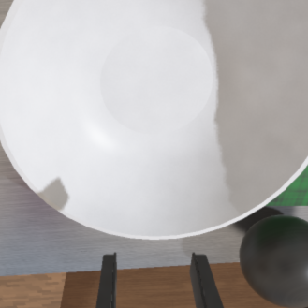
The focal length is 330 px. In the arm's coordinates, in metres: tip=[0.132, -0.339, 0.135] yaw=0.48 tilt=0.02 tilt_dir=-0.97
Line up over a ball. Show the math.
Ball: at (288, 261)
Where the gripper would land: (142, 130)
Gap right in the picture ≈ 0.101 m
Gap up in the picture ≈ -0.075 m
Picture right, in the arm's axes = (cos(yaw), sin(yaw)) = (cos(0.48), sin(0.48)) = (0.887, 0.462)
Picture up, in the arm's axes = (-sin(yaw), cos(yaw)) = (-0.462, 0.887)
Move = gap right × picture right + gap up × picture up = 0.101 × (0.887, 0.462) + (-0.075) × (-0.462, 0.887) = (0.124, -0.020) m
Target = tip + move = (0.132, -0.339) + (0.124, -0.020) = (0.256, -0.359) m
Length of the move = √(0.124² + (-0.020)²) = 0.126 m
Lined up already (within 0.02 m)? 0.126 ≥ 0.02, so no
